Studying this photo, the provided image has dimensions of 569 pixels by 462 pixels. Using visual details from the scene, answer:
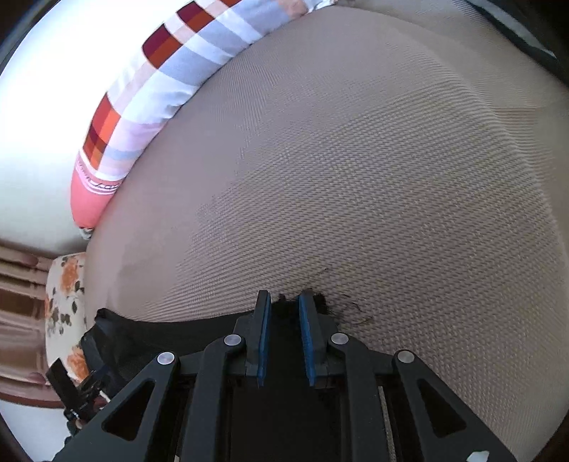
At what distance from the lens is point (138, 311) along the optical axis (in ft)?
0.806

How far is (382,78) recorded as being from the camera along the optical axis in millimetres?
126

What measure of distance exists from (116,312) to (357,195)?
0.441 metres

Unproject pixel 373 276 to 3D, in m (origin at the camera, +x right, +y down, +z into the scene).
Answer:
(0.048, 0.024, 0.110)

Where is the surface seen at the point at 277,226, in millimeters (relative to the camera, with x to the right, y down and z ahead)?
(-4, -3, 148)

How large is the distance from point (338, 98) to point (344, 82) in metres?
0.019

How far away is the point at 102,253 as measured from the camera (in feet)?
1.377

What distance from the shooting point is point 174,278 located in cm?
20.4

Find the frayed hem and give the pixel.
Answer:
[320, 302]

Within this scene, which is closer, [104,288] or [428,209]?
[428,209]

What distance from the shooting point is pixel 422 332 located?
0.290 ft

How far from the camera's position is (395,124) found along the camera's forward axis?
117mm

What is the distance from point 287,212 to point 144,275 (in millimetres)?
224

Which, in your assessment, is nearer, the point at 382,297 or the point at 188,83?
the point at 382,297

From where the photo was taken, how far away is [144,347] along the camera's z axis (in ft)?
0.706

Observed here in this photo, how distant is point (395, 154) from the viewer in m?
0.115

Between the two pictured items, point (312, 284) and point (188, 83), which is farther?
point (188, 83)

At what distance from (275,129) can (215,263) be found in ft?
0.398
